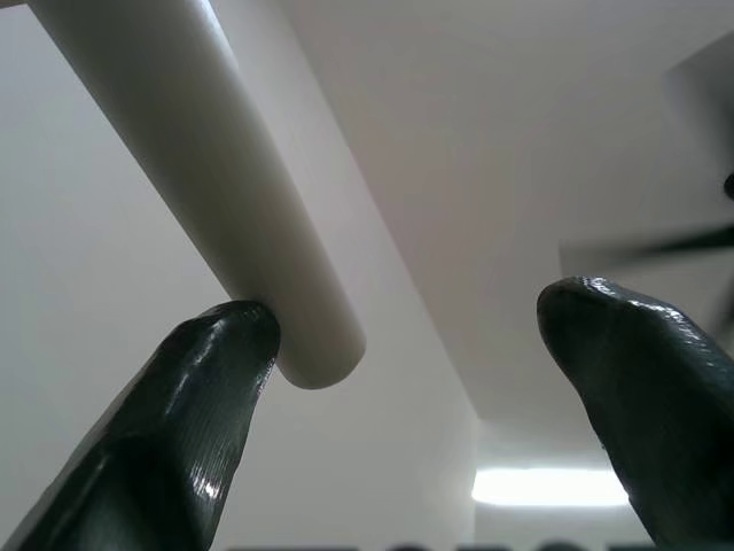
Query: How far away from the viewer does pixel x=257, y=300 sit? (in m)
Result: 0.098 m.
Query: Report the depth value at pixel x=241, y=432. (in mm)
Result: 81 mm.
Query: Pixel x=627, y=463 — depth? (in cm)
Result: 7.4 cm.
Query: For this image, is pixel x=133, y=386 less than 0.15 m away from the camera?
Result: Yes.
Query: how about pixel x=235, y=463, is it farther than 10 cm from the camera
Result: No.
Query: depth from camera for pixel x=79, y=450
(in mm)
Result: 61 mm.
